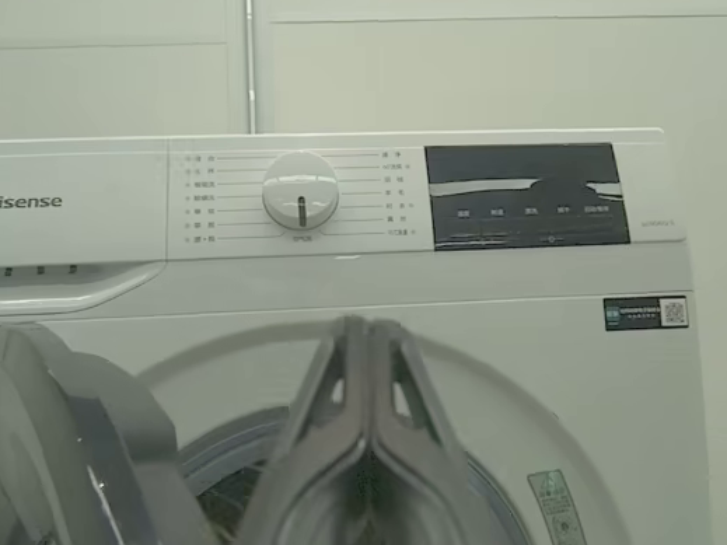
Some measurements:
1. Is pixel (x=147, y=13) more than 1900 mm from where the picture was taken?
no
2. Is pixel (x=18, y=195) more than 200 mm from where the picture was taken?
yes
3. Is pixel (x=137, y=247) more than 200 mm from where the picture was taken?
yes
4. Is pixel (x=598, y=383) more than 200 mm from where the picture was taken?
yes
5. Is pixel (x=325, y=227) more than 900 mm from where the picture was taken?
no
6. Is pixel (x=575, y=296) more than 310 mm from where the picture was taken?
yes
